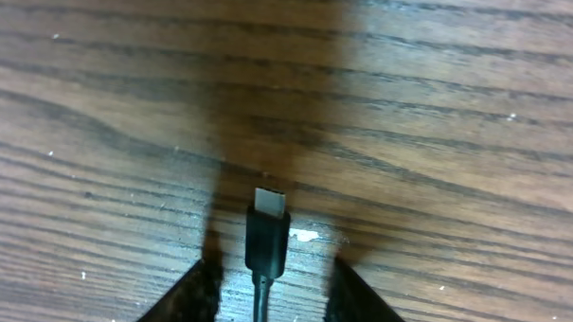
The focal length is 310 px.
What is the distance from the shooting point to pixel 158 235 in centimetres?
9.1

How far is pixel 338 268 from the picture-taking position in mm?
84

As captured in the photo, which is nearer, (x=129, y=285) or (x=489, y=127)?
(x=489, y=127)

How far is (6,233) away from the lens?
9.1cm

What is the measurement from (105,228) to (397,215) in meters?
0.086

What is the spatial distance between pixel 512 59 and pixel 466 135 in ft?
0.064

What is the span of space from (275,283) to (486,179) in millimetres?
68

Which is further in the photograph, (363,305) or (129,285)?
(129,285)

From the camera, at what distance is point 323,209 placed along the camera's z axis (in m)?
0.087

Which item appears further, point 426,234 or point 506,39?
point 426,234

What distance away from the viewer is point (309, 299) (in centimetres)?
10.1

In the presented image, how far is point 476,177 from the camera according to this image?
0.271 feet

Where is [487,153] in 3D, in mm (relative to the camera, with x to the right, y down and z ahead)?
(52, -2, 80)

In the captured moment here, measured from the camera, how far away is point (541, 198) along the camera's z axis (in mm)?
85

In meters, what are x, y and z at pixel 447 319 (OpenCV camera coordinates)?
(0.054, 0.054, 0.104)

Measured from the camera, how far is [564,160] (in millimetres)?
80

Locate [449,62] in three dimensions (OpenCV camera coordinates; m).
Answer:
(0.037, -0.023, 0.071)

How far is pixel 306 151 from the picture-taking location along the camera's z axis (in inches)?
3.13

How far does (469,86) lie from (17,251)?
0.451 ft

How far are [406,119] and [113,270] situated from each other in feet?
0.323
